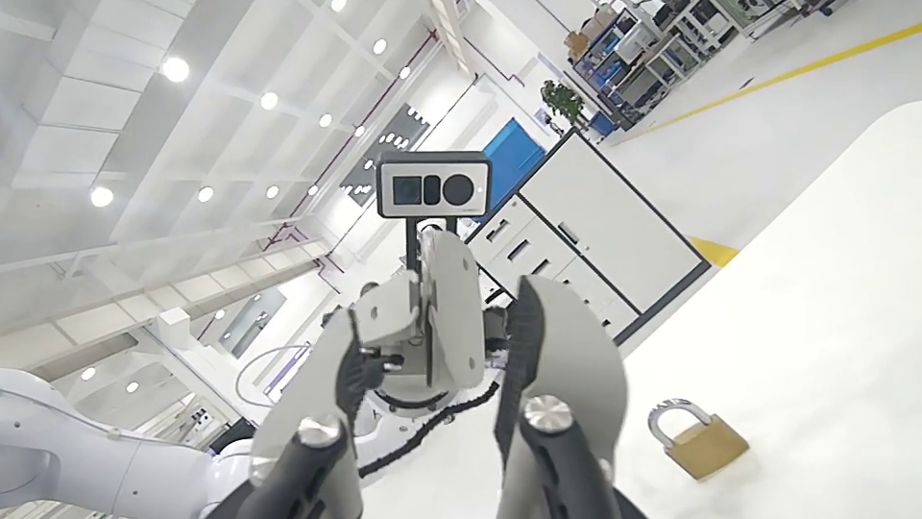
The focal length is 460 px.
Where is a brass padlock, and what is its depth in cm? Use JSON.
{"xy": [711, 443], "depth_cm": 30.9}
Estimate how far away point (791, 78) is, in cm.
293.2
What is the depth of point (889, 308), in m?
0.280
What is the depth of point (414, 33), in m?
5.867
